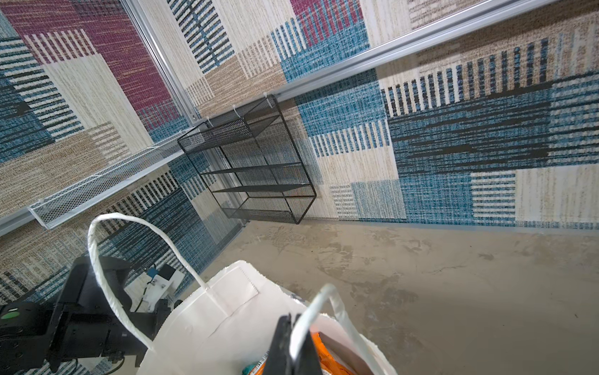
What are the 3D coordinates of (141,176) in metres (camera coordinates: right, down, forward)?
(-0.453, -0.028, 0.671)

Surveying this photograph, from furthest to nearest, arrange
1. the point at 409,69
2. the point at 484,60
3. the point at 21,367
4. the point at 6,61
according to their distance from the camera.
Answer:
the point at 6,61 > the point at 409,69 > the point at 484,60 > the point at 21,367

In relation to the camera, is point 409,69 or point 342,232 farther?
point 342,232

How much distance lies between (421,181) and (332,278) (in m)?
0.298

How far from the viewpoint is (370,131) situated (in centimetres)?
58.3

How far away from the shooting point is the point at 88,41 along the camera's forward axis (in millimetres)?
642

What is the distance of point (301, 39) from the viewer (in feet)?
1.781

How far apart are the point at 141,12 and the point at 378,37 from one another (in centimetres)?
71.9

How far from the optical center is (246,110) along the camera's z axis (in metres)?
0.669

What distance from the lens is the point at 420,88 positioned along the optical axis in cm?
48.8

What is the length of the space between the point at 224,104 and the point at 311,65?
1.080ft

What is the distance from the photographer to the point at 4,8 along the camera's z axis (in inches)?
20.65

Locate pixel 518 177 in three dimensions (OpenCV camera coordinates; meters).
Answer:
(0.420, -0.017, 0.479)

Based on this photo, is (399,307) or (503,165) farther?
(503,165)

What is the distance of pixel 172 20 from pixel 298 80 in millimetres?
448

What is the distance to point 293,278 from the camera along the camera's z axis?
59.9 centimetres

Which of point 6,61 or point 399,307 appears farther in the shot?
point 6,61

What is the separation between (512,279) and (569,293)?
6.3 cm

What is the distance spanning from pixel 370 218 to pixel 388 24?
0.443m

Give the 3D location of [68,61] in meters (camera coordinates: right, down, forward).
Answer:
(-0.600, -0.305, 0.607)

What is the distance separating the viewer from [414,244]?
1.806 feet

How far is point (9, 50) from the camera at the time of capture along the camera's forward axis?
527 mm

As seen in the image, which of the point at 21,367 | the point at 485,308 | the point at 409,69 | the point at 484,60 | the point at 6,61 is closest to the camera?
the point at 21,367
